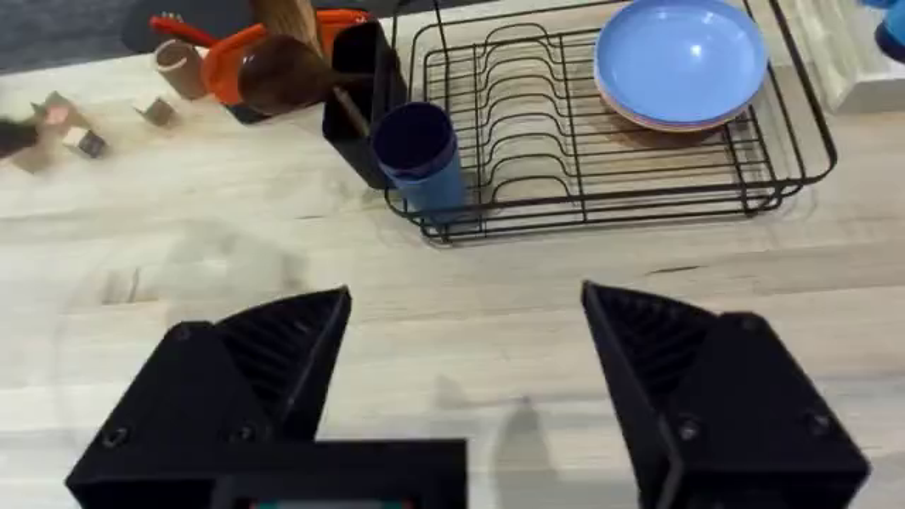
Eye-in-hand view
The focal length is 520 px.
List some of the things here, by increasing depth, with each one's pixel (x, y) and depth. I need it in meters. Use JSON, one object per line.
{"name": "brown wooden spoon", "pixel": [279, 74], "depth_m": 0.421}
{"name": "blue cup", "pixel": [415, 144], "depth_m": 0.501}
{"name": "black utensil holder", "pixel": [362, 48], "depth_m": 0.576}
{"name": "blue plate", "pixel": [669, 61], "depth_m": 0.581}
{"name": "black wire dish rack", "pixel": [540, 147], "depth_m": 0.599}
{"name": "orange utensil", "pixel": [168, 26], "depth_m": 0.623}
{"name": "orange utensil", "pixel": [221, 65], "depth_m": 0.637}
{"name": "small wooden block", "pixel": [82, 142], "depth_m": 0.693}
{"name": "small wooden block", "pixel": [156, 110], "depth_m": 0.705}
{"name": "small wooden block", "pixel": [57, 113], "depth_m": 0.717}

